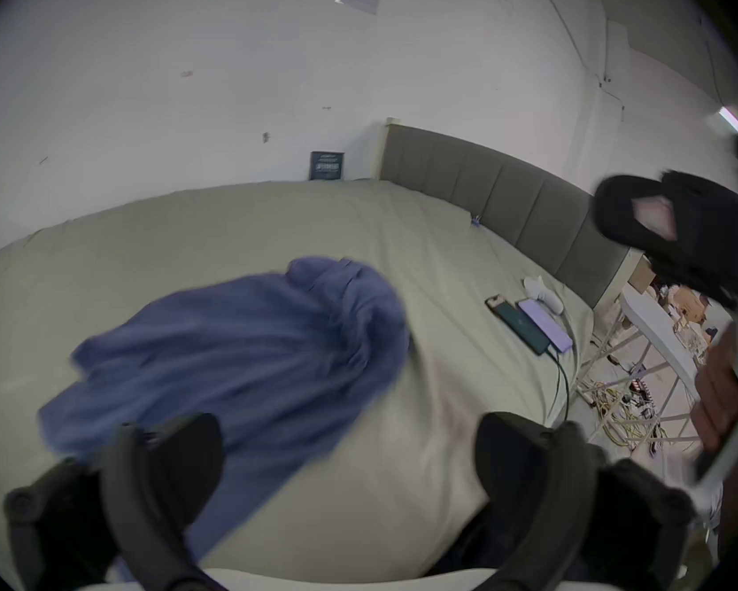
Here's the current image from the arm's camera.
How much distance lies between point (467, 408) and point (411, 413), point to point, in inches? 3.1 in
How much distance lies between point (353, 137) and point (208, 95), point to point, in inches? 28.2 in
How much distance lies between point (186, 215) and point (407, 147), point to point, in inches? 37.7 in
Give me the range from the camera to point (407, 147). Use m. 1.031 m
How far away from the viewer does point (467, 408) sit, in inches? 11.1 in
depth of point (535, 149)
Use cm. 154.8 cm
